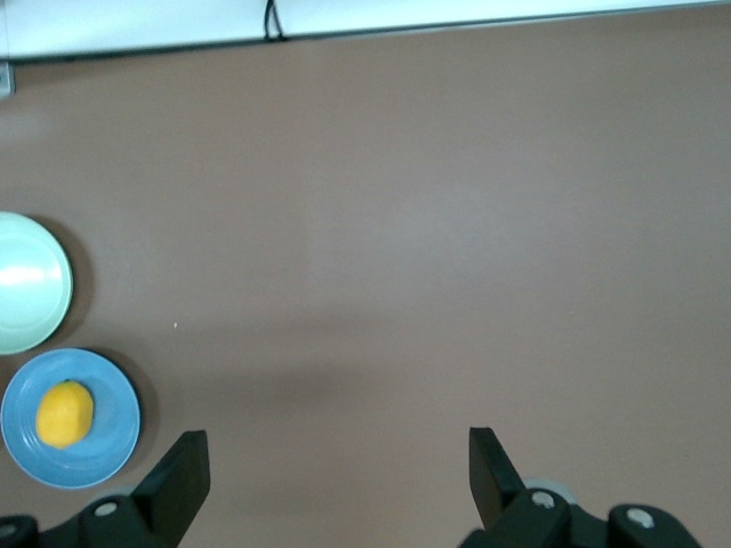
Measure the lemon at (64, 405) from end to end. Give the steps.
Real size ≈ 8.8 cm
Edges: (64, 381), (64, 448)
Apparent size = 448 − 381 = 67 px
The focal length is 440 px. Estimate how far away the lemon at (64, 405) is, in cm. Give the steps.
Depth = focal length × real size ÷ apparent size = 440 × 8.8 ÷ 67 = 57.8 cm
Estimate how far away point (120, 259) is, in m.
0.63
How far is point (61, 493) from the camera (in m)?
0.65
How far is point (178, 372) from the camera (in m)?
0.63
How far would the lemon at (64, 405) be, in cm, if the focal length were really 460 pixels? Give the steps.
Depth = focal length × real size ÷ apparent size = 460 × 8.8 ÷ 67 = 60.4 cm
